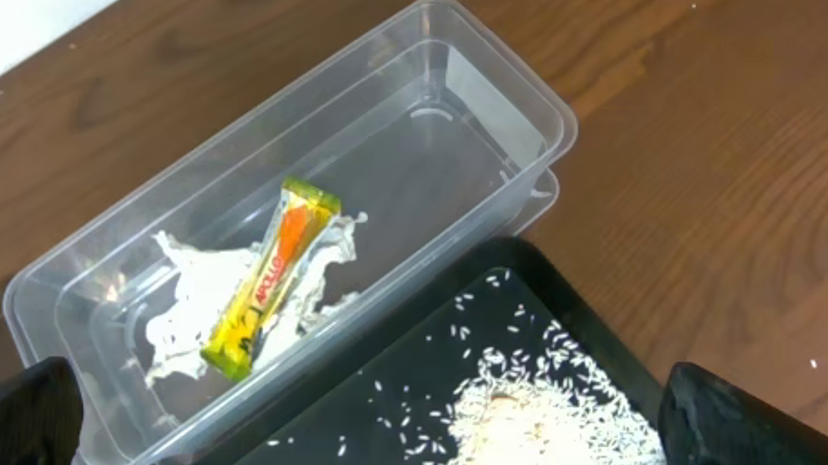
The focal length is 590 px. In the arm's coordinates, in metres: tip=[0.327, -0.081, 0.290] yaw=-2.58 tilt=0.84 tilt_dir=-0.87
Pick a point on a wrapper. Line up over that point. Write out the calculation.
Wrapper: at (269, 277)
Going straight down, the gripper lands at: (433, 441)
Gap right in the picture ≈ -0.104 m
Gap up in the picture ≈ 0.099 m
Picture right, in the arm's axes = (cos(yaw), sin(yaw)) = (cos(-2.58), sin(-2.58)) = (-0.846, -0.533)
Picture up, in the arm's axes = (-sin(yaw), cos(yaw)) = (0.533, -0.846)
Move = gap right × picture right + gap up × picture up = -0.104 × (-0.846, -0.533) + 0.099 × (0.533, -0.846) = (0.141, -0.028) m
Goal = tip + move = (0.327, -0.081) + (0.141, -0.028) = (0.468, -0.109) m
Length of the move = √(0.141² + (-0.028)²) = 0.144 m
Lined up before the move (within 0.02 m)? 0.144 ≥ 0.02, so no
